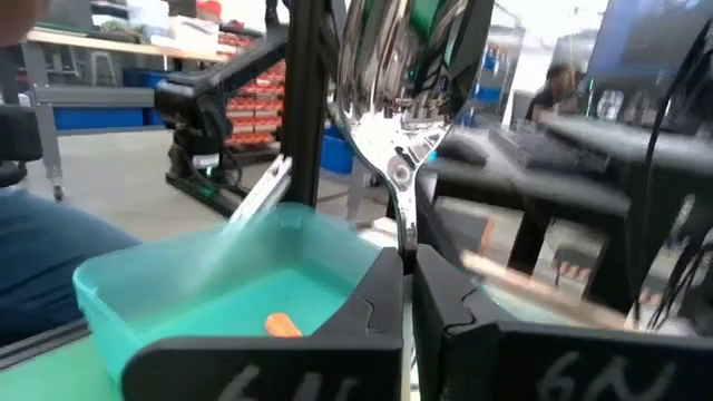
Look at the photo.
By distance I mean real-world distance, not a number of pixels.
Distance (point (175, 222), point (470, 205)):
189cm.
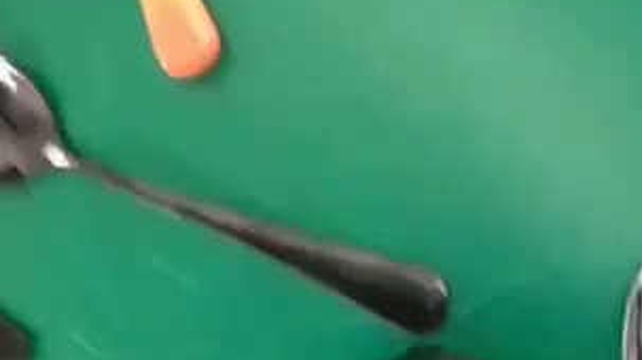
Distance (point (488, 34), point (583, 200)):
5cm.
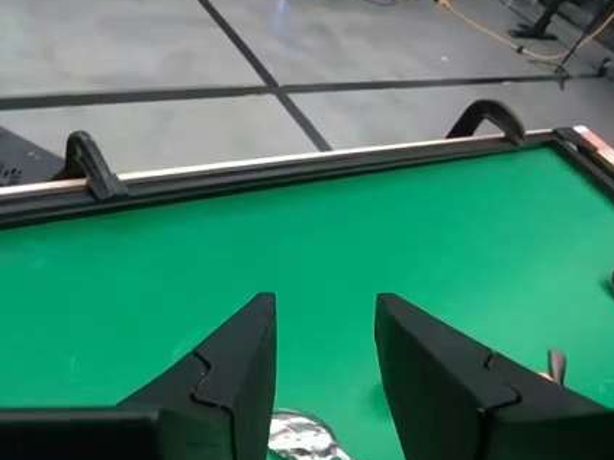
Distance (the spoon bowl seen at (304, 438), point (521, 70)):
381cm.
